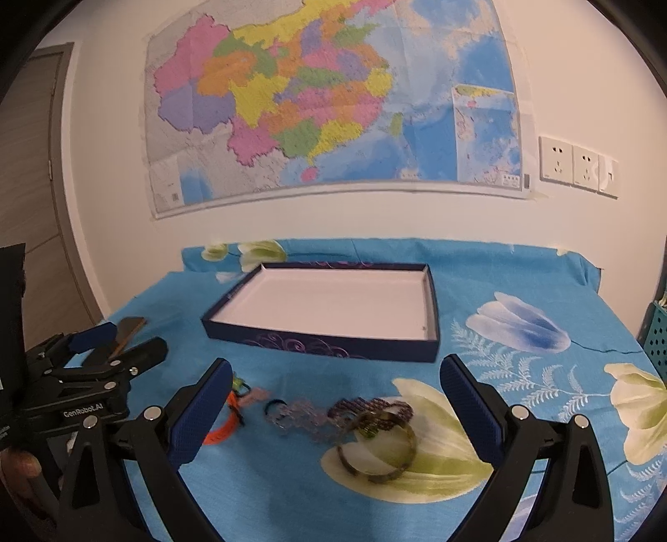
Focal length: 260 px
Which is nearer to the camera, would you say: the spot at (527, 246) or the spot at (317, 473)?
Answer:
The spot at (317, 473).
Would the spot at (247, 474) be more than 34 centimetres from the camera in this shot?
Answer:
No.
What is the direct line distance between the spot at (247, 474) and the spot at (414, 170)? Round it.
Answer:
About 49 centimetres.
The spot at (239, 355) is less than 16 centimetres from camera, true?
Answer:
No.
